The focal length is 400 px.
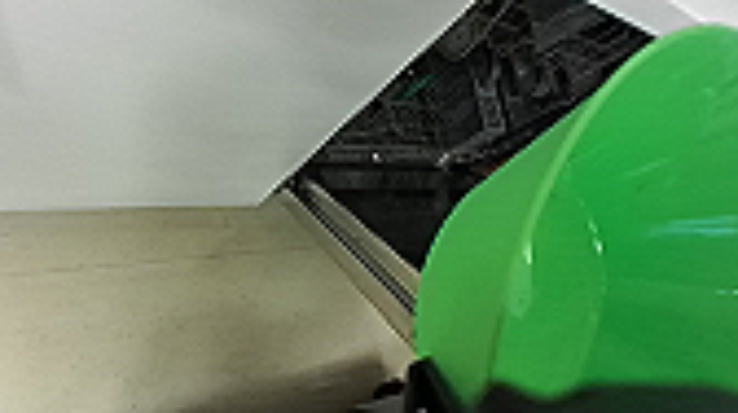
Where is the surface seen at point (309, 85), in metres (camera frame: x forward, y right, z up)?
(0.485, -0.072, 0.147)

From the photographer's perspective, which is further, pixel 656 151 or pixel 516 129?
pixel 516 129

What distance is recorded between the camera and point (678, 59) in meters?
0.14

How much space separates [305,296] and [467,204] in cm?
94.4

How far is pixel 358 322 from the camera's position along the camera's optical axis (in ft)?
3.59

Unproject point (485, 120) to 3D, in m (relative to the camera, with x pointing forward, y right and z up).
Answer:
(1.004, 0.293, 0.216)

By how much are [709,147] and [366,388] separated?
1.03 metres

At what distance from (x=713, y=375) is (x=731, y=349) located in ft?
0.08

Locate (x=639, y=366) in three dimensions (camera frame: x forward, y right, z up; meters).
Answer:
(0.181, 0.123, -0.073)

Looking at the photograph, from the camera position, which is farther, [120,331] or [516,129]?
[516,129]

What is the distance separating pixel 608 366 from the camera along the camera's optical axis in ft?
0.61

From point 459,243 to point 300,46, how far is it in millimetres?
346

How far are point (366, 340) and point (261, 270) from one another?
350mm

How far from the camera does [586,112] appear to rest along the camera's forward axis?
0.11 metres

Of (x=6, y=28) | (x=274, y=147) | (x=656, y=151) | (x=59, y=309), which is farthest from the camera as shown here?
(x=59, y=309)

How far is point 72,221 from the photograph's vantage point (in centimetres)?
81.3

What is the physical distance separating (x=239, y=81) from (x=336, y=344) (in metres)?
0.78

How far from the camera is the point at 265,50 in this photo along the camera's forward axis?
40.6cm

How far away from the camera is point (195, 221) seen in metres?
0.94

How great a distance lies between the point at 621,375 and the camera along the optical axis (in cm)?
18.3

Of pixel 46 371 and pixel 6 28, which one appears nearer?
pixel 6 28

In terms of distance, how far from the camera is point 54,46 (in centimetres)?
34.9

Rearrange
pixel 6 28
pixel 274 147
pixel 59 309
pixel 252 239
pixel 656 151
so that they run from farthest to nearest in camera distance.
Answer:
pixel 252 239, pixel 59 309, pixel 274 147, pixel 6 28, pixel 656 151
